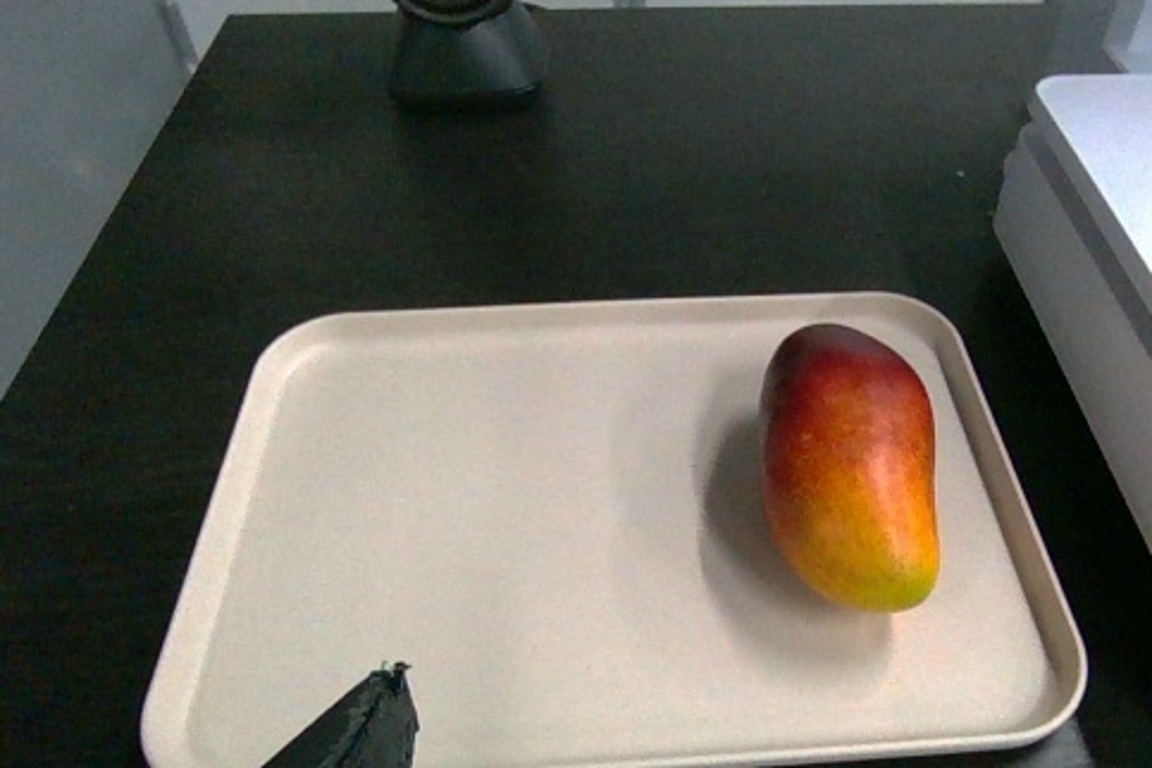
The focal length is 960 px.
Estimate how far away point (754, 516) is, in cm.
36.5
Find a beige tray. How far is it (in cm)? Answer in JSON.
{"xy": [475, 564], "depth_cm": 35.0}
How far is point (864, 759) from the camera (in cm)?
29.8
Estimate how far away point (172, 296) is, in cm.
45.2
